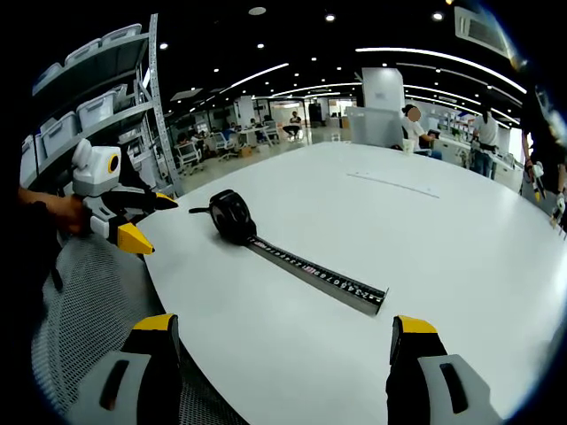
Q1. For this image, determine the depth of the point at (233,263).
A1. 0.9 feet

Q2. The point at (366,187) and the point at (163,328): which is further from the camera?
A2. the point at (366,187)

Q3. Looking at this photo, what's the depth of the point at (229,95)?
A3. 15.3 feet

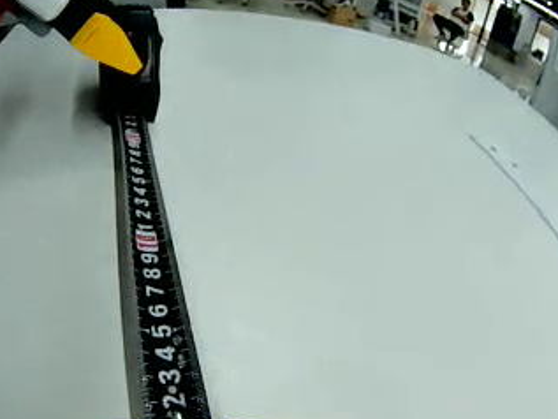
Q4. For this image, determine the depth of the point at (465,104).
A4. 1.6 feet

Q5. The point at (0,393) and the point at (110,252): which is further from the camera?
A5. the point at (110,252)

Q6. Looking at this photo, what's the depth of the point at (432,168)?
A6. 1.0 feet

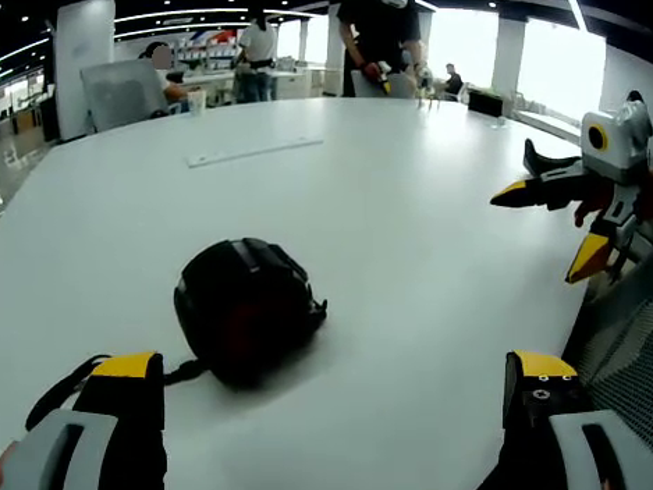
Q7. For this image, determine the depth of the point at (488,110).
A7. 4.7 feet

Q8. The point at (359,177) and the point at (270,131): which is further from the camera?
A8. the point at (270,131)

Q9. Looking at this photo, what's the depth of the point at (141,262)?
A9. 0.9 feet

